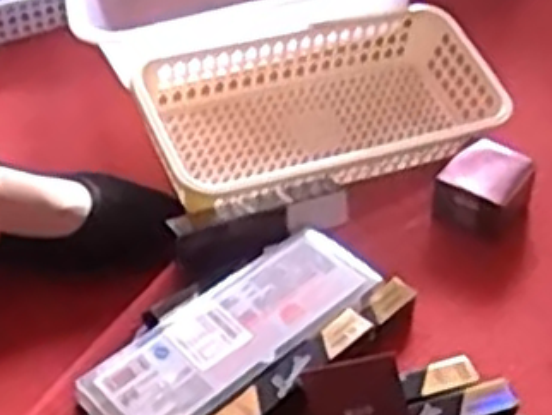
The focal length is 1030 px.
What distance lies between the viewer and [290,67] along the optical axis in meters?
0.793

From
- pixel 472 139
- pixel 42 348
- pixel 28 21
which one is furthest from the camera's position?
pixel 28 21

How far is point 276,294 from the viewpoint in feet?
2.118

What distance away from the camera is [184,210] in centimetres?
71.6

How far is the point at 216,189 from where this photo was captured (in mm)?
688

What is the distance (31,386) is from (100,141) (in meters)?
0.242

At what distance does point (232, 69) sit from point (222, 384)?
10.48 inches

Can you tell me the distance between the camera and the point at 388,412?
561 mm

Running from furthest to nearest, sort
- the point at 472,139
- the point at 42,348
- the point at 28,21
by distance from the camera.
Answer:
the point at 28,21 → the point at 472,139 → the point at 42,348

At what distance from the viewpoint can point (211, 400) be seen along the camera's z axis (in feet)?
1.938

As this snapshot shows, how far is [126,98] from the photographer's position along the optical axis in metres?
0.813

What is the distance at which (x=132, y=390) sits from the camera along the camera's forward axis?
0.591 meters

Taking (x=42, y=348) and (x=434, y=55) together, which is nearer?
(x=42, y=348)

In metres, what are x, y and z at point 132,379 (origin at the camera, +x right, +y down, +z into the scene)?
(-0.084, 0.101, 0.598)

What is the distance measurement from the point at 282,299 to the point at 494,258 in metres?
0.180

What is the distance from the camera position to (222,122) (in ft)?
2.547

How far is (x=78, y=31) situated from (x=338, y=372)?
1.263 feet

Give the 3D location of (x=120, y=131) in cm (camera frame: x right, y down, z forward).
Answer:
(-12.2, -6.0, 81.4)

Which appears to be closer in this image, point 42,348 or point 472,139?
point 42,348

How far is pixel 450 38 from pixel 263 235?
0.234 meters

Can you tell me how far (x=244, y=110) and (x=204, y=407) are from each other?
0.271 meters

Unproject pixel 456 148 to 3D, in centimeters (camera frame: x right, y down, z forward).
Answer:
(13.3, -4.3, 76.7)
